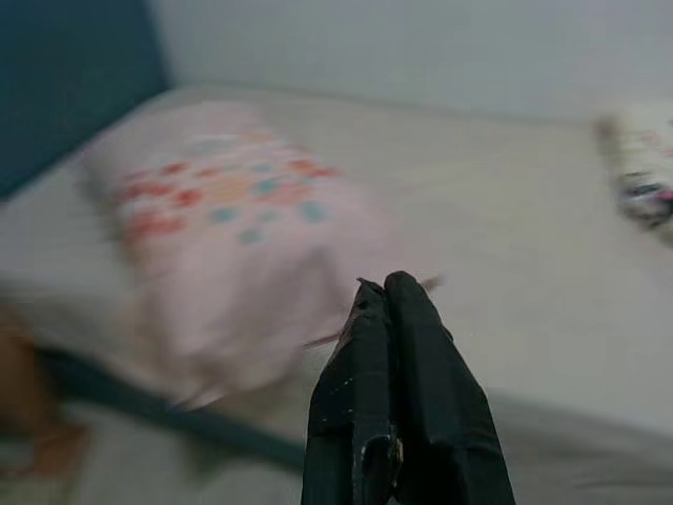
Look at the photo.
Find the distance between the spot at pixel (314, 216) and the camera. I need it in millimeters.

551 mm

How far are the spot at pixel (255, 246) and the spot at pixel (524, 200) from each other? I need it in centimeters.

57.0 cm

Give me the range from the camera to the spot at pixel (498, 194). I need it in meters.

0.854 m

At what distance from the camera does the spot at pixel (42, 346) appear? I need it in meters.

0.815 m

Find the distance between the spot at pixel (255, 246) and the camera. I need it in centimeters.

51.4 cm

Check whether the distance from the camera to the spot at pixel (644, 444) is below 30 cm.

no

